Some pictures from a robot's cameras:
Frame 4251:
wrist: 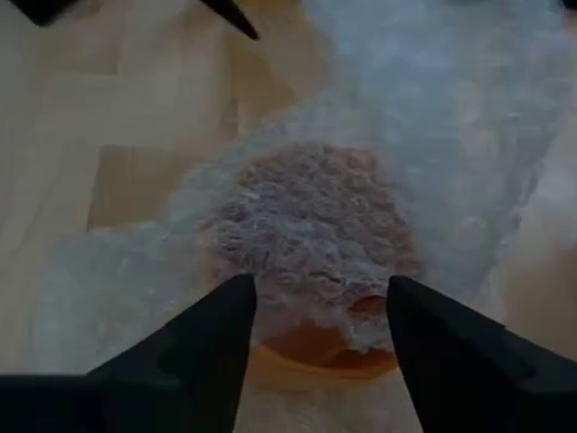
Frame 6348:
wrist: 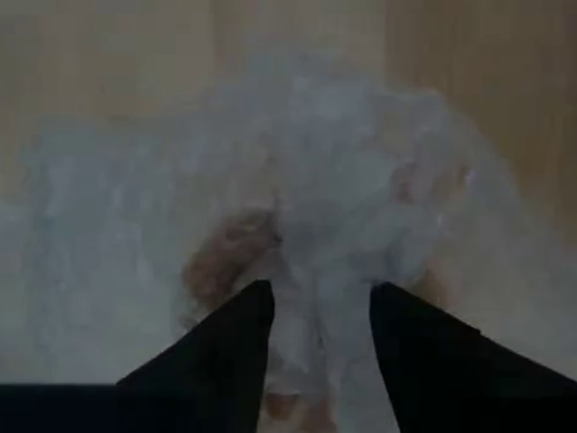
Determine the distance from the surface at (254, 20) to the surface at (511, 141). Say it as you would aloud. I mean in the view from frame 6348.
fourteen centimetres
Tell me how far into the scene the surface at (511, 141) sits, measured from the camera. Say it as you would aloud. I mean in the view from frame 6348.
twenty-one centimetres
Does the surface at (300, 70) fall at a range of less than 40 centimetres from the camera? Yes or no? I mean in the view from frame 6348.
yes
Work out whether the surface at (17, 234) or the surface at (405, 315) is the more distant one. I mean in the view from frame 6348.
the surface at (17, 234)
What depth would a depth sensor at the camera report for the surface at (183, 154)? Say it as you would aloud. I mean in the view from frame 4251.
twenty-seven centimetres
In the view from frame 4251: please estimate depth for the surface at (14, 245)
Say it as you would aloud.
twenty-two centimetres
